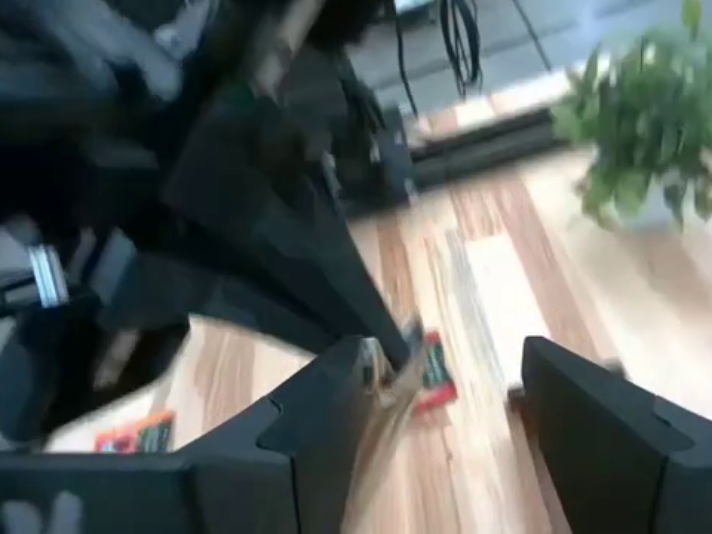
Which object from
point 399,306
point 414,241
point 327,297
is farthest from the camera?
point 414,241

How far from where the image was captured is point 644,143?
33.9cm

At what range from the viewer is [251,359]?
470 millimetres

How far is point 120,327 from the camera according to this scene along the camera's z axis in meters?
0.139

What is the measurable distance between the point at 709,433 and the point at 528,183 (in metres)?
0.483

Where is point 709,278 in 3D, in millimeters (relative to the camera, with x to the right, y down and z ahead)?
(280, 9, 356)

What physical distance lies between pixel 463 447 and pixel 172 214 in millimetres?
277

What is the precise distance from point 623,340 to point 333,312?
30.5 centimetres

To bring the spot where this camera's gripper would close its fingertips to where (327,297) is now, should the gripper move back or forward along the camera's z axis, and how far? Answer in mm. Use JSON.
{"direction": "forward", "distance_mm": 22}

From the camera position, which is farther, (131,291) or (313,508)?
(131,291)

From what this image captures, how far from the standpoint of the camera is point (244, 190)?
125mm

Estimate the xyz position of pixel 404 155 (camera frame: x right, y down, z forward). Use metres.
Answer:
(0.058, -0.133, 0.572)

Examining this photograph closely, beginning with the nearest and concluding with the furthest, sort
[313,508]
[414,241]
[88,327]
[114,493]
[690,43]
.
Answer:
[114,493], [313,508], [88,327], [690,43], [414,241]

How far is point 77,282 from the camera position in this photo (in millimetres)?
145

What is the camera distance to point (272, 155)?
135 millimetres

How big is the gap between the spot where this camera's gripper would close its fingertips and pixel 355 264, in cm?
4.4

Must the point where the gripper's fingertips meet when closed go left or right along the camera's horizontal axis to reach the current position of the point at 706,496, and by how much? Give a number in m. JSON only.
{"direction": "right", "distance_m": 0.018}

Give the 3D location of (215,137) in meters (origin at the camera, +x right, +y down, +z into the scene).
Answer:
(-0.033, -0.031, 0.118)

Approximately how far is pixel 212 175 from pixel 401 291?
35.4 centimetres

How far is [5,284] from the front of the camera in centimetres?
71.2

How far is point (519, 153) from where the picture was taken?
53.6 centimetres

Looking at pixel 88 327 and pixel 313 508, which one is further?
pixel 88 327

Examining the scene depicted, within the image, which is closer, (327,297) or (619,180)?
(327,297)

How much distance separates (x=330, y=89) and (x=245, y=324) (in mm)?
382

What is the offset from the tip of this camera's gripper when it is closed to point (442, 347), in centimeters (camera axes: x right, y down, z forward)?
(5.4, 4.9, 29.5)

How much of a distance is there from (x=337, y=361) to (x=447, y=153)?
51.7 cm

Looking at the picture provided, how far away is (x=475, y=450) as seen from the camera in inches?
13.14
